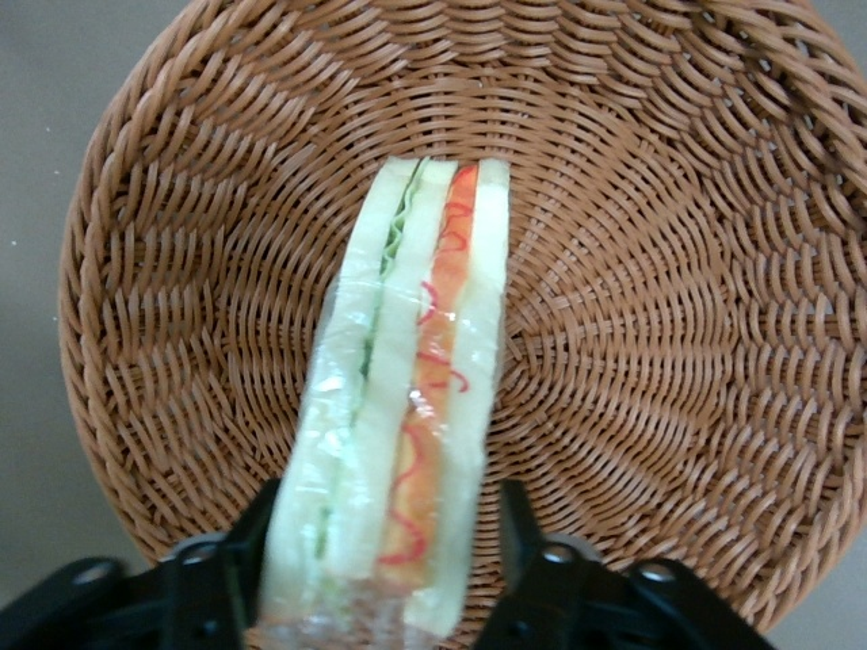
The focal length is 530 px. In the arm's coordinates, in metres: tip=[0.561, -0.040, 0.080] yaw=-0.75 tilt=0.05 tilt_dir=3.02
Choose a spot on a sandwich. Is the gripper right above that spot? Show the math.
Sandwich: pixel (408, 434)
Spot straight below the gripper: (398, 500)
Offset right in the picture ≈ 0.006 m
Offset up in the picture ≈ 0.033 m
Picture right, in the arm's axes = (cos(yaw), sin(yaw)) = (cos(-0.75), sin(-0.75)) = (0.732, -0.682)
Picture up, in the arm's axes = (-sin(yaw), cos(yaw)) = (0.682, 0.732)
Move = offset right × picture right + offset up × picture up = 0.006 × (0.732, -0.682) + 0.033 × (0.682, 0.732) = (0.027, 0.020) m
New position = tip + move = (0.561, -0.040) + (0.027, 0.020) = (0.588, -0.020) m
Distance to move = √(0.027² + 0.020²) = 0.034 m
Lined up (within 0.02 m)? 0.034 ≥ 0.02, so no
